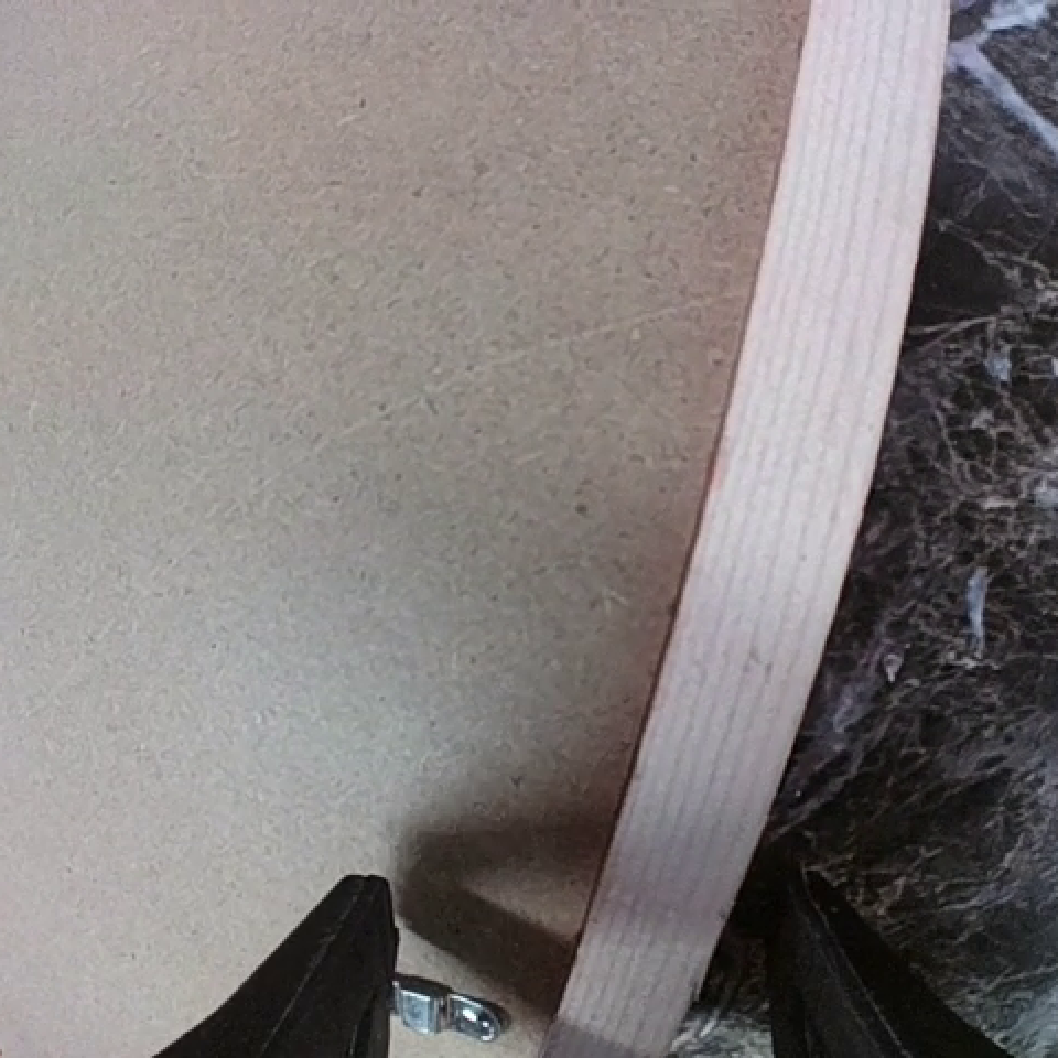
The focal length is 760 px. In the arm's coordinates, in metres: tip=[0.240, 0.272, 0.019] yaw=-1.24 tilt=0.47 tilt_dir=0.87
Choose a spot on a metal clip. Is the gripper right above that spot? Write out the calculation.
Metal clip: at (428, 1008)
Spot straight below the gripper: (580, 913)
Offset right in the image ≈ -0.026 m
Offset up in the image ≈ -0.025 m
Image right, in the arm's axes = (cos(yaw), sin(yaw)) = (cos(-1.24), sin(-1.24)) = (0.325, -0.946)
Image up, in the arm's axes = (-sin(yaw), cos(yaw)) = (0.946, 0.325)
Move = offset right × image right + offset up × image up = -0.026 × (0.325, -0.946) + (-0.025) × (0.946, 0.325) = (-0.032, 0.016) m
Goal = tip + move = (0.240, 0.272) + (-0.032, 0.016) = (0.208, 0.288) m
Length of the move = √((-0.032)² + 0.016²) = 0.036 m
Lined up (within 0.02 m)? 0.036 ≥ 0.02, so no
